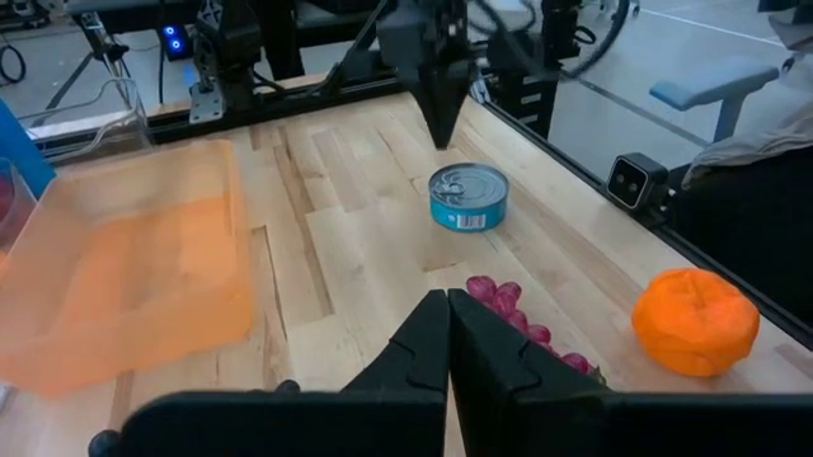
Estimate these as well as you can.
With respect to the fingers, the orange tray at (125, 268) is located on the left.
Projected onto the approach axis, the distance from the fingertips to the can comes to thirty-four centimetres.
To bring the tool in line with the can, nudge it right.
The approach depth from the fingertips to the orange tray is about twenty-eight centimetres.
